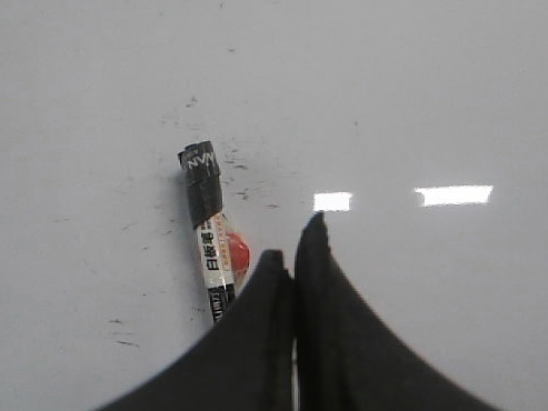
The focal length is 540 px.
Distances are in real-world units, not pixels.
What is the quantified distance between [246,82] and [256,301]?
25.6 centimetres

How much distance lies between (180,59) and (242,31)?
1.70 inches

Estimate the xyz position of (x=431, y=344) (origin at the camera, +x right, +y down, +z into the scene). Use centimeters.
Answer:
(9.2, 8.1, 32.2)

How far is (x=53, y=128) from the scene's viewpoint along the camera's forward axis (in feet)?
1.10

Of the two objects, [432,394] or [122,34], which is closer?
[432,394]

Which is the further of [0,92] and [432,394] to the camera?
[0,92]

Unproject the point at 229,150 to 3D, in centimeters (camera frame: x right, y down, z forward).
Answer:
(-2.7, -3.4, 33.5)

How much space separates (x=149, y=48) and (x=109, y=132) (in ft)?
0.19

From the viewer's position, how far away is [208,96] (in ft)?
1.11

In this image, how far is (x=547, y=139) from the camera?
1.094ft

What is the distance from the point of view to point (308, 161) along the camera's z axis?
1.097 feet

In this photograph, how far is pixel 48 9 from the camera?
1.126 feet

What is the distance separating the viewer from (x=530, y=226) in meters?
0.33

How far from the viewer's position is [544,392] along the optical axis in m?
0.32

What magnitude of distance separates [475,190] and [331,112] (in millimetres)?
100

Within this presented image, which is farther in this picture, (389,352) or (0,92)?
(0,92)

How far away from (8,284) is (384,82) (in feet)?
0.83

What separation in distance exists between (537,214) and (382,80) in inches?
4.93

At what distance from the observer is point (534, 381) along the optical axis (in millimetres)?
318

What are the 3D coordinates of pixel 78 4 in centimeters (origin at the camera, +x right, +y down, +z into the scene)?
(-12.3, -12.7, 34.4)

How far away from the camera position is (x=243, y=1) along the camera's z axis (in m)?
0.34
